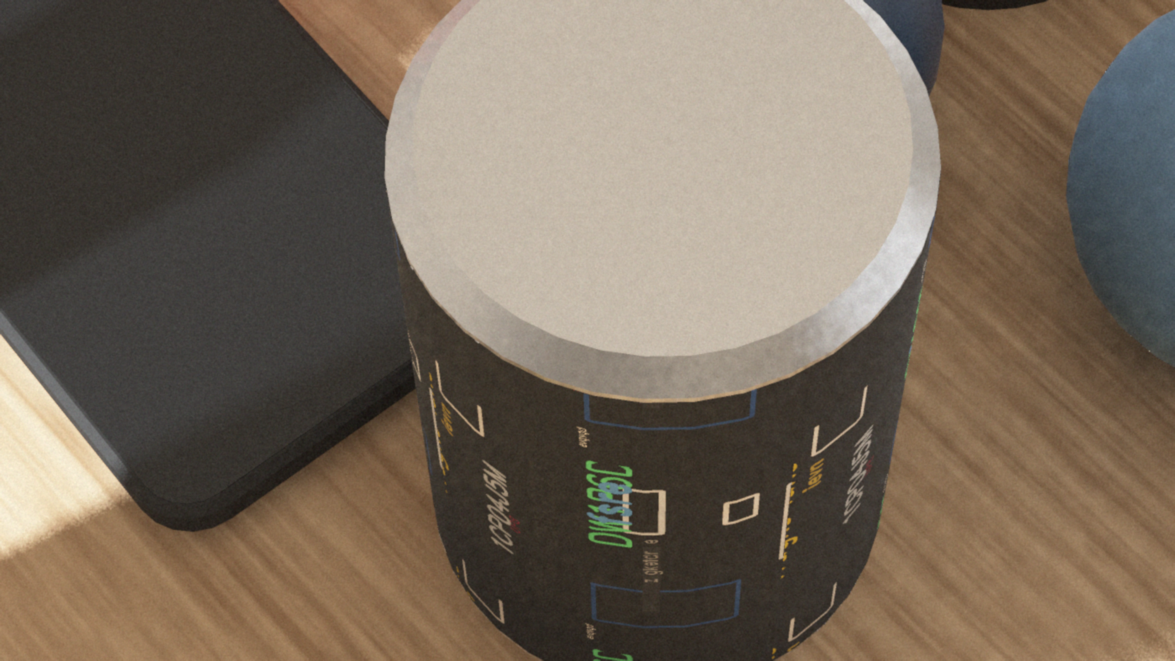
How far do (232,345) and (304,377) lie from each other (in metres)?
0.014

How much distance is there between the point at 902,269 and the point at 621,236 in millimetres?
37

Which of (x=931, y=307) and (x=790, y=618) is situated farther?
(x=931, y=307)

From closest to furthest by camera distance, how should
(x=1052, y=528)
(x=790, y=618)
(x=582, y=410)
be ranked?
(x=582, y=410) → (x=790, y=618) → (x=1052, y=528)

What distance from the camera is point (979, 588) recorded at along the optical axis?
1.505ft

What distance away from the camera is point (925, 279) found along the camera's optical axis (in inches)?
19.15

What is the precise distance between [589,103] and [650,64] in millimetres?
10

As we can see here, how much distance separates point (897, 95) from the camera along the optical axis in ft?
1.226

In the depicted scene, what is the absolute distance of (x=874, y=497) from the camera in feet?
1.411

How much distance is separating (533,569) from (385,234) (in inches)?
3.45

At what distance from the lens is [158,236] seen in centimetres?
48.3

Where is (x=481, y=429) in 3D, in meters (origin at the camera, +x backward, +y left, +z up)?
(-0.386, 0.015, -0.014)

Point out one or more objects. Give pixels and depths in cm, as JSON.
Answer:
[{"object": "can", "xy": [660, 310], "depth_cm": 35.9}]

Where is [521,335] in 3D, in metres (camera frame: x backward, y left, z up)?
(-0.359, 0.008, -0.001)

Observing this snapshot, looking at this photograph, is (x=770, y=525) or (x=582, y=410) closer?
(x=582, y=410)

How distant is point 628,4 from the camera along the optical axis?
38.1 centimetres

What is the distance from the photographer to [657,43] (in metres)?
0.378

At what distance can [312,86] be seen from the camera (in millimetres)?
497
